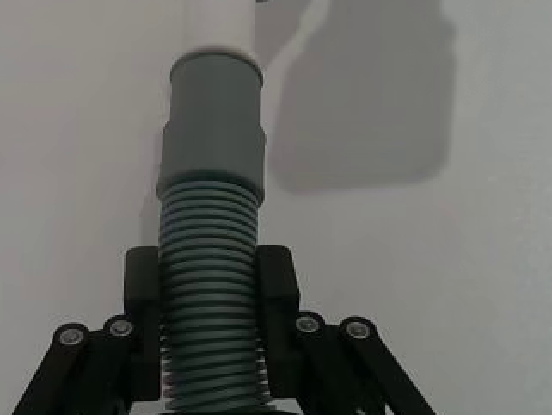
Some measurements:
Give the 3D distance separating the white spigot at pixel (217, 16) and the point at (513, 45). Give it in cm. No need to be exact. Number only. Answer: 12
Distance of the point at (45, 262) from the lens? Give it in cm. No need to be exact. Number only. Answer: 25
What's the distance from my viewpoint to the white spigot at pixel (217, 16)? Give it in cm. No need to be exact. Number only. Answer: 18
